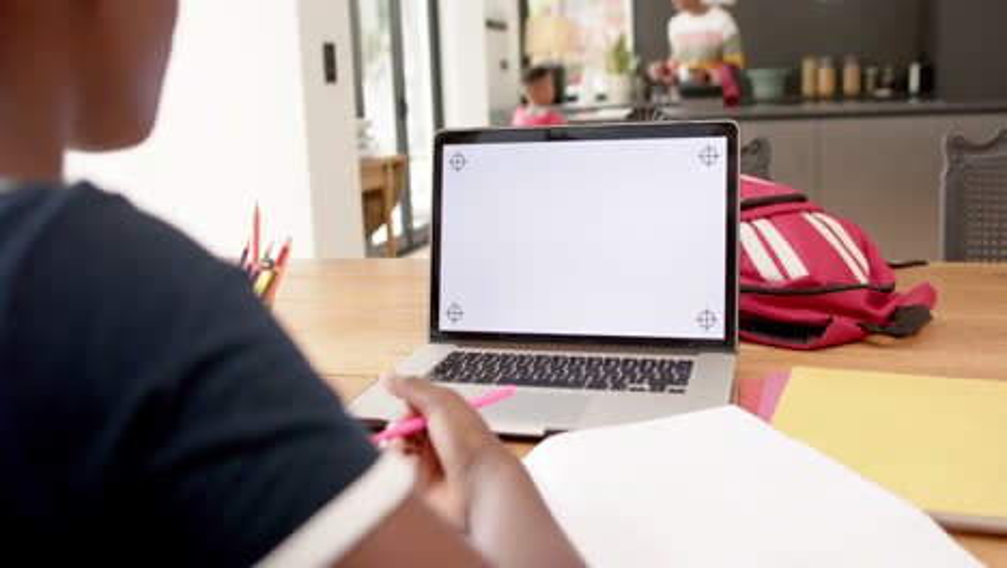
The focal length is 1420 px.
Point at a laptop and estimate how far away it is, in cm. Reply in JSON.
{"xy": [582, 274], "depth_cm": 169.2}
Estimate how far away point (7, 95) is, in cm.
91.9
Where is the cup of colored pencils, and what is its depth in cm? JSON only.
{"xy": [263, 263], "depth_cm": 169.9}
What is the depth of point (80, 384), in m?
0.843
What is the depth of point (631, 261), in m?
1.678
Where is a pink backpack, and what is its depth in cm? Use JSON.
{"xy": [816, 276], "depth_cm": 177.2}
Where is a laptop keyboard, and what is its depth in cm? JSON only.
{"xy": [564, 371], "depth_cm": 158.9}
